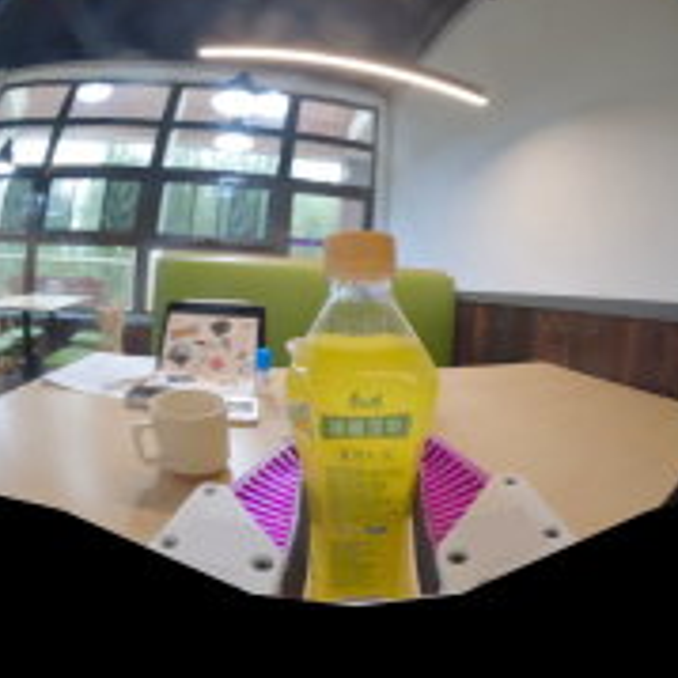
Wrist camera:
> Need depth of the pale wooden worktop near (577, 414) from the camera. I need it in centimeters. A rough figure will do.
48 cm
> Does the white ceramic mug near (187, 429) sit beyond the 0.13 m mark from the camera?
Yes
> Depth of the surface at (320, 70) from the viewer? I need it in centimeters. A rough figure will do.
222 cm
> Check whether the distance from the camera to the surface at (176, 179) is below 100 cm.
No
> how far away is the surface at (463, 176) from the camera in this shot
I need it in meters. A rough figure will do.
1.65 m
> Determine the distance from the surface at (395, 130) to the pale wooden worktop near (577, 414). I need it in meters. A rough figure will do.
3.00 m
